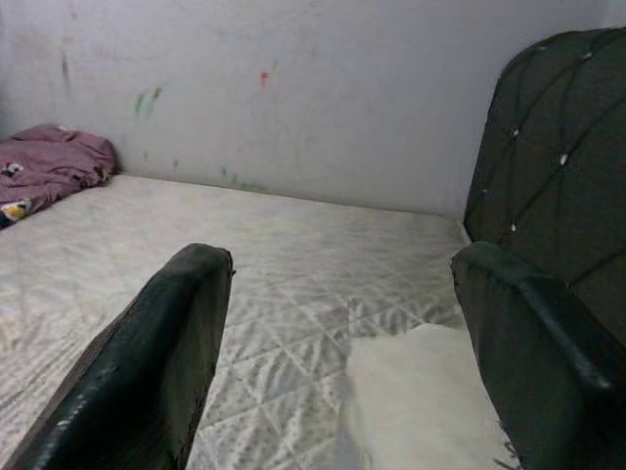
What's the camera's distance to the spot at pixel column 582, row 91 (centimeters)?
64.9 centimeters
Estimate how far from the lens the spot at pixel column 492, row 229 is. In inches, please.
37.7 inches
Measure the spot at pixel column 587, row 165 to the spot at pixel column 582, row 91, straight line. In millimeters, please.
143 millimeters
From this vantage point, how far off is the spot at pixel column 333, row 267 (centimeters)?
95.3 centimeters
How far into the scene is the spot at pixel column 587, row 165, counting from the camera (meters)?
0.596 meters
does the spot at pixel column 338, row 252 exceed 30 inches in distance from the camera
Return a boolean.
true
